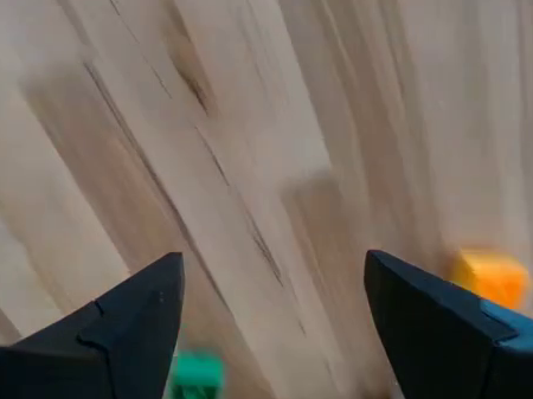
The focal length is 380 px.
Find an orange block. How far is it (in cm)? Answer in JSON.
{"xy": [490, 275], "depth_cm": 22.6}
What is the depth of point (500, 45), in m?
0.189
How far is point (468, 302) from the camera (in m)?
0.073
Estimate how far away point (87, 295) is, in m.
0.240
